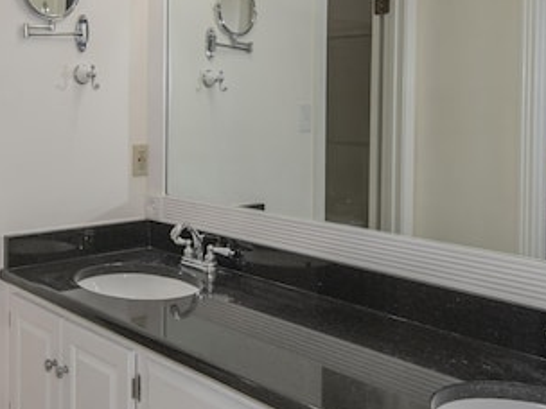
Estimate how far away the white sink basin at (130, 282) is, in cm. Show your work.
Edges: (75, 278), (200, 292)
Physical size ≈ 38.5 cm
Apparent size = √((200 − 75)² + (292 − 278)²) = 126 px
Focal length ≈ 730 px
Distance = focal length × physical size / apparent size = 730 × 38.5 / 126 = 223.1 cm
